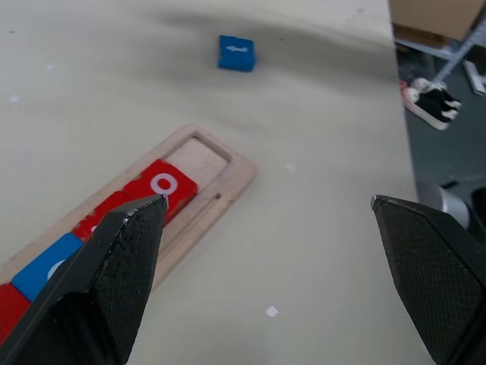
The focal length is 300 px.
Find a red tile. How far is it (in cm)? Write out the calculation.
Pixel: (161, 178)
Edge pixels: (141, 173), (183, 206)
Apparent size = √((183 − 141)² + (206 − 173)²) = 53 px
True size ≈ 3.2 cm
Distance from the camera = focal length × true size / apparent size = 300 × 3.2 / 53 = 18.1 cm
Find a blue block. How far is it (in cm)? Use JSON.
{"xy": [29, 281], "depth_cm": 13.5}
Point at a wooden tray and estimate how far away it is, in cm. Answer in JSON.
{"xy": [222, 174], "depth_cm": 19.2}
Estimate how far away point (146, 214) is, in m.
0.085
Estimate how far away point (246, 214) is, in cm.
18.2
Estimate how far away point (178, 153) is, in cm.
19.5
